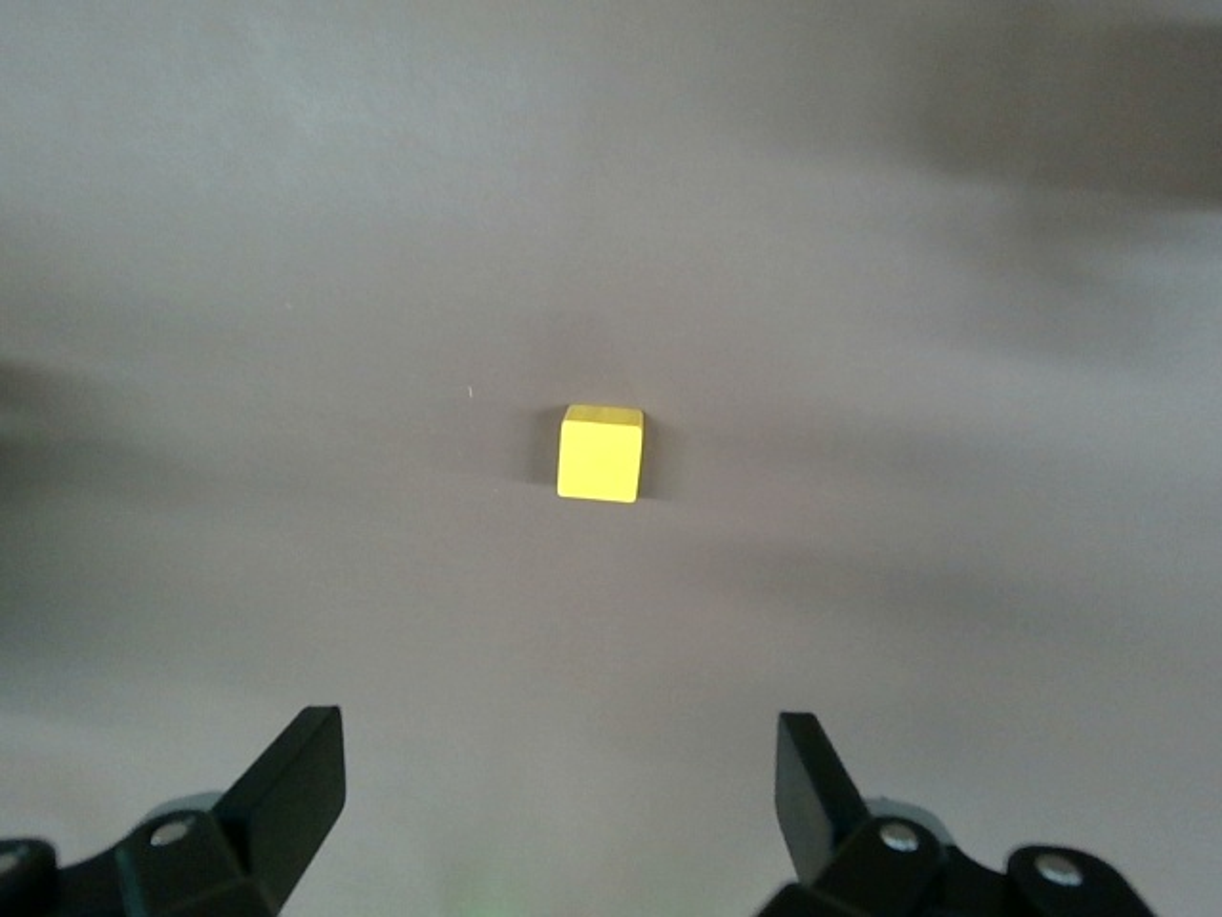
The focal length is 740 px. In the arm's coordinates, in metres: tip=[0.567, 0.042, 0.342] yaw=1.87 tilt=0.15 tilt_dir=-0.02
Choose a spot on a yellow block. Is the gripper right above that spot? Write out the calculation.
Yellow block: pixel (600, 438)
Going straight down, the gripper lands at: (614, 436)
Error right in the picture ≈ -0.009 m
Error up in the picture ≈ -0.001 m
Picture right, in the arm's axes = (cos(yaw), sin(yaw)) = (cos(1.87), sin(1.87)) = (-0.295, 0.956)
Picture up, in the arm's axes = (-sin(yaw), cos(yaw)) = (-0.956, -0.295)
Move = error right × picture right + error up × picture up = -0.009 × (-0.295, 0.956) + (-0.001) × (-0.956, -0.295) = (0.004, -0.008) m
Goal = tip + move = (0.567, 0.042) + (0.004, -0.008) = (0.571, 0.034) m
Distance to move = √(0.004² + (-0.008)²) = 0.009 m
Lined up (within 0.02 m)? 0.009 < 0.02, so yes
